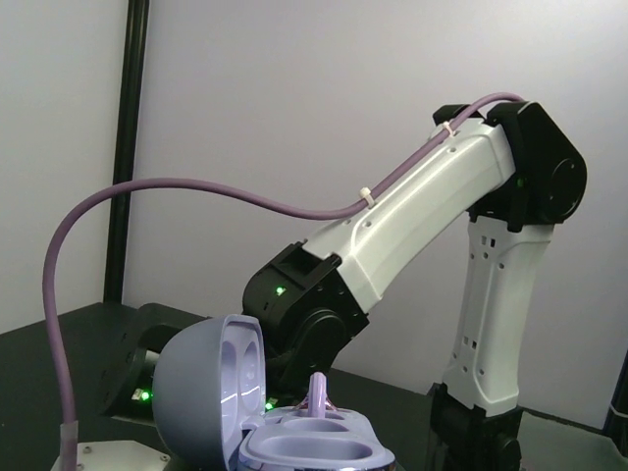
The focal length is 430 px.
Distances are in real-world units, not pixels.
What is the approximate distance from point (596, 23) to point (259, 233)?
26.27 inches

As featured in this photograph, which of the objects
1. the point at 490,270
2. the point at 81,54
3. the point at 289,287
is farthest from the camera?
the point at 81,54

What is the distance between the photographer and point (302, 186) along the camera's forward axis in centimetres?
82.6

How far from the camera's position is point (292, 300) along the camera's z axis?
0.890 ft

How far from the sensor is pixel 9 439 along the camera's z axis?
481 millimetres

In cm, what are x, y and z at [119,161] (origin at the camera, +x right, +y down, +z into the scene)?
(-42.0, -16.0, 91.7)

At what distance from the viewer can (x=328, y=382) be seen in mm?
748

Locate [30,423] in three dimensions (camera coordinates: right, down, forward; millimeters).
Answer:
(-345, 229, 511)

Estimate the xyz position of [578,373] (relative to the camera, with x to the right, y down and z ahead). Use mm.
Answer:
(444, 232, 710)

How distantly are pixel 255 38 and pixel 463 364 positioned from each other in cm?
70.0

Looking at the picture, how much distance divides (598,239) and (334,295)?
59.9 centimetres

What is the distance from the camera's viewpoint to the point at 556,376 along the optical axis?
0.722 metres

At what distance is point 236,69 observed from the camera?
845 mm

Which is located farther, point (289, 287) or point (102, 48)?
point (102, 48)

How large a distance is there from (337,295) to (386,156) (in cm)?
53.5

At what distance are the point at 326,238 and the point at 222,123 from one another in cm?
63.0

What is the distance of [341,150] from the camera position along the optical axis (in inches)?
31.38

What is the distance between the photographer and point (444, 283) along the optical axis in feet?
2.501

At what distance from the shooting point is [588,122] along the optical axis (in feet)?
2.210

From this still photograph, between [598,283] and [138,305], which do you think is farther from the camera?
[138,305]

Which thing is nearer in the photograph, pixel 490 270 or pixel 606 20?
pixel 490 270

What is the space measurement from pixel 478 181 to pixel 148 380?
0.274 meters

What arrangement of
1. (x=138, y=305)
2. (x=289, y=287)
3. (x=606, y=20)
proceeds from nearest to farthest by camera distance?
(x=289, y=287)
(x=606, y=20)
(x=138, y=305)
